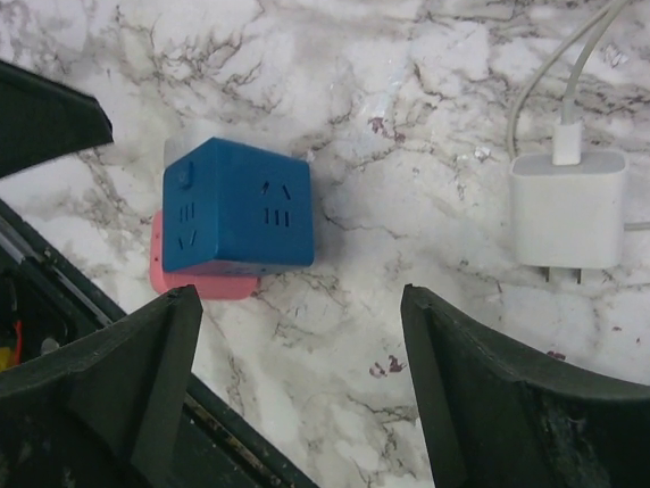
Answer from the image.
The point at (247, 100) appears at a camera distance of 30.0cm.
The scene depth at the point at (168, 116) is 33.7cm.
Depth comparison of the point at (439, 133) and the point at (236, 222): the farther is the point at (439, 133).
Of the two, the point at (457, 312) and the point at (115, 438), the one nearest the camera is the point at (115, 438).
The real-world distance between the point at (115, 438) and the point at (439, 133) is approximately 20.6cm.
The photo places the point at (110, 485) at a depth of 8.9cm.
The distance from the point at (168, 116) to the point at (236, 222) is 17.7cm.
